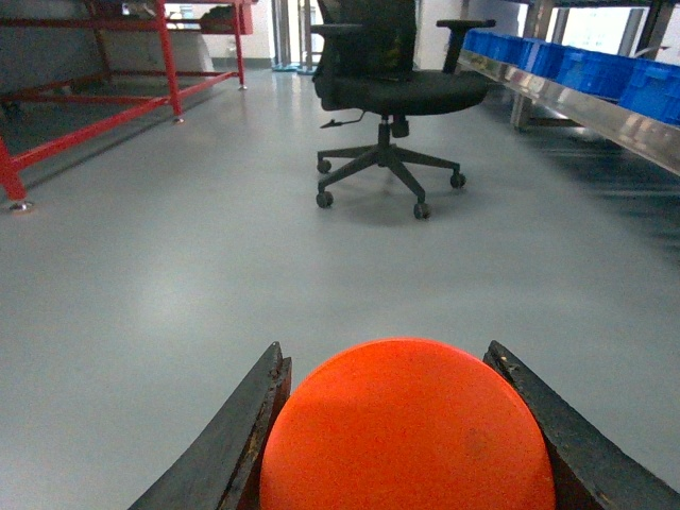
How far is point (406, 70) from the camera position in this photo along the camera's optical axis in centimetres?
172.4

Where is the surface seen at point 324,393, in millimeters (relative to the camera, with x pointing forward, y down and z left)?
(71, 22, 4)

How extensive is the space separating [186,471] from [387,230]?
1.382 metres

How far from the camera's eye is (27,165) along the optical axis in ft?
5.189

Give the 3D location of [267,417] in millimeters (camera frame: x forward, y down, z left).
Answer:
(66, 24, 13)

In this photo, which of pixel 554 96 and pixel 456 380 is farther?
pixel 554 96

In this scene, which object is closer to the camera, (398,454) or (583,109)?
(398,454)

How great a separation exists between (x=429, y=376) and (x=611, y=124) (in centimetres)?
166.3

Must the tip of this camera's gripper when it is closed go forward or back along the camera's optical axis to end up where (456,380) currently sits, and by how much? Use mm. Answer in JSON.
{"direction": "back", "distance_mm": 32}

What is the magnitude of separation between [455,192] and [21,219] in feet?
5.195

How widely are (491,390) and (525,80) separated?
2393mm

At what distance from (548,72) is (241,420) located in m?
2.285

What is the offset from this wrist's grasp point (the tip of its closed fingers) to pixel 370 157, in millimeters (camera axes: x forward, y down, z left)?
(1550, -436, -70)

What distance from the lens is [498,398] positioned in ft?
0.214

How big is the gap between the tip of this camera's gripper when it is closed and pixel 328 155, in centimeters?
183.3

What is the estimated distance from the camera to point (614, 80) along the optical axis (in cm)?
155.8

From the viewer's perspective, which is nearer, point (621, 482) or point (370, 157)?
point (621, 482)

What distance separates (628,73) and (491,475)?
191.3 cm

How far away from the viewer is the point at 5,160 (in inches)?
56.38

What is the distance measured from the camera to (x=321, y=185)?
5.151ft

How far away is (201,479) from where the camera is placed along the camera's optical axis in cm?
6.0

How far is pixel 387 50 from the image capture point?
1.655 m

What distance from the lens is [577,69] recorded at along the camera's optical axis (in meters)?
1.665

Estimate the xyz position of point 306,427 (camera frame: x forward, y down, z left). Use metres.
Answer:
(0.064, 0.024, 0.006)

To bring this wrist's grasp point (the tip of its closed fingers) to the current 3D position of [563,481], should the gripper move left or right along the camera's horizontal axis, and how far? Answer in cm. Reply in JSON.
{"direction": "right", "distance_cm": 2.4}
